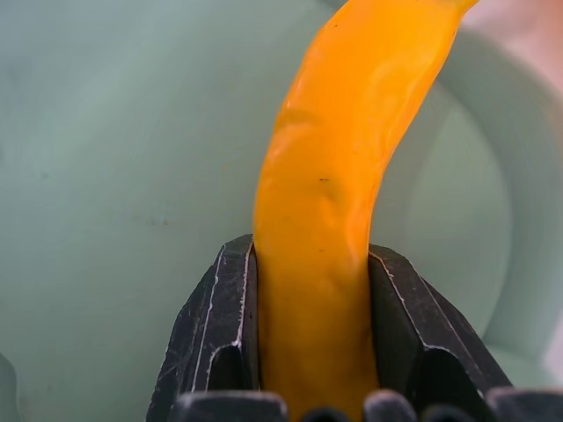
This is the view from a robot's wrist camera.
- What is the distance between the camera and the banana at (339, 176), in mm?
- ~77 mm
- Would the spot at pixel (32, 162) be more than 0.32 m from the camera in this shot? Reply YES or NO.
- NO
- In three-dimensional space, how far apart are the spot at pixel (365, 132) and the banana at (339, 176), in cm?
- ~1.3 cm
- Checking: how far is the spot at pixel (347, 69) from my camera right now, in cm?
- ~8.0 cm
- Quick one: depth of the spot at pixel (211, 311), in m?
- ~0.062 m
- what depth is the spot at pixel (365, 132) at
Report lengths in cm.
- ~8.0 cm
